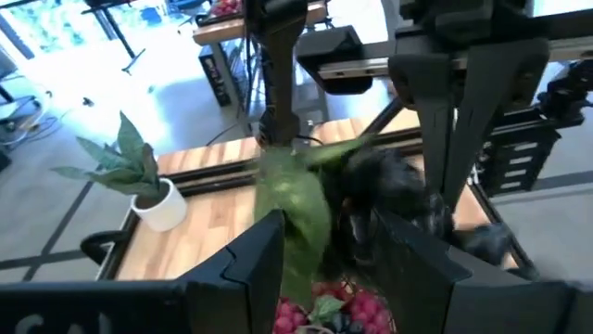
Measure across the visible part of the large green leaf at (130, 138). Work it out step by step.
True span: about 4.6 cm
Endpoints: (118, 138), (141, 138)
Span in the image = 141 - 118 = 23 px
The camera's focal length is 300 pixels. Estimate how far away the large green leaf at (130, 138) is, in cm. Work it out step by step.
Depth = focal length * true span / span in the image = 300 * 4.6 / 23 = 60.0 cm
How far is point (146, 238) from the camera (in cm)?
65.8
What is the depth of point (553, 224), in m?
1.31
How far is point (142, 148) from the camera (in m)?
0.54
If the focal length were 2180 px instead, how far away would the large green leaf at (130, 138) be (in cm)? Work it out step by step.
Depth = focal length * true span / span in the image = 2180 * 4.6 / 23 = 436.0 cm
